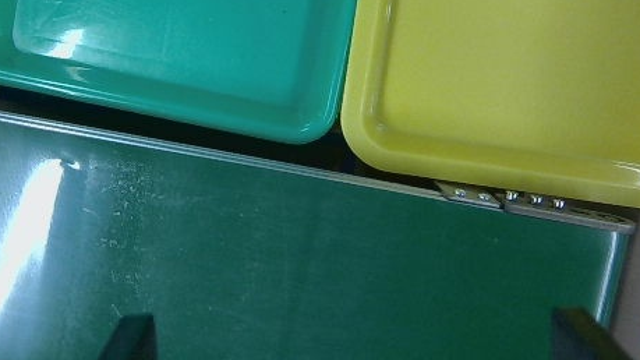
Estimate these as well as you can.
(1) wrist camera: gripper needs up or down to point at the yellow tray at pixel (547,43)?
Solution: Nudge it up.
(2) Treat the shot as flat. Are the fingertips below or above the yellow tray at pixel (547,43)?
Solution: In the shot, the fingertips are below the yellow tray at pixel (547,43).
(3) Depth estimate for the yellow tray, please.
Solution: Depth: 43.9 centimetres.
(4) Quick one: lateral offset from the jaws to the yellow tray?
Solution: Probably 15.3 centimetres right.
